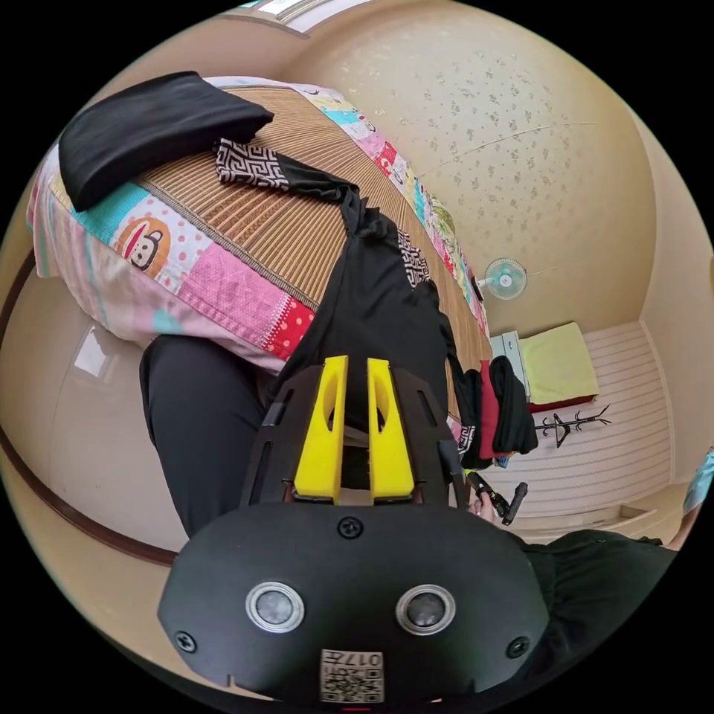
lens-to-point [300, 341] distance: 10.4 inches
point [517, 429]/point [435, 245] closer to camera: Point [517, 429]
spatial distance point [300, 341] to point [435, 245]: 43.0 inches
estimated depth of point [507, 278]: 56.0 inches
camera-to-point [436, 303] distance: 25.8 inches
